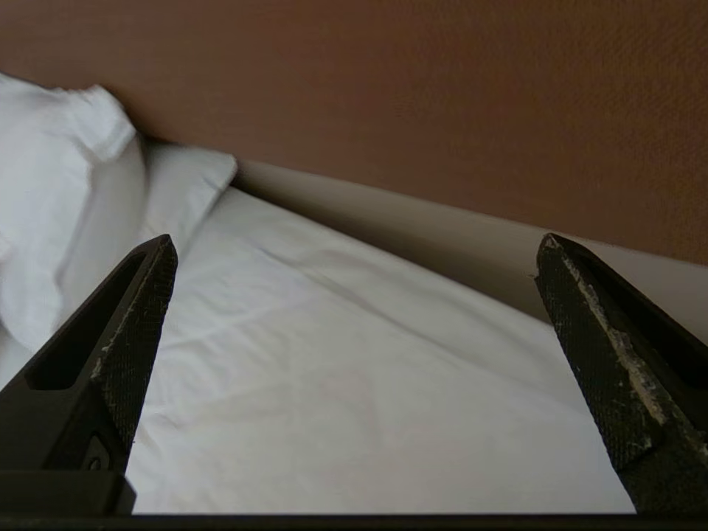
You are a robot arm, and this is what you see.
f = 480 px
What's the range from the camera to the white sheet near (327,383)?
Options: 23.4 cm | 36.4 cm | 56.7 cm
56.7 cm
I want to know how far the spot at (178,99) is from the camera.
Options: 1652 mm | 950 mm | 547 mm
547 mm
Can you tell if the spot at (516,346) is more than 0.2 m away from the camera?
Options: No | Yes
Yes
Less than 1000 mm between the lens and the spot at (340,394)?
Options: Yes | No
Yes
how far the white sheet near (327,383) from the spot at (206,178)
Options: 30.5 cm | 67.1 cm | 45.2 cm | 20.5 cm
45.2 cm
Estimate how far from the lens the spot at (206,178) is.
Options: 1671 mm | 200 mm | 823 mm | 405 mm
823 mm
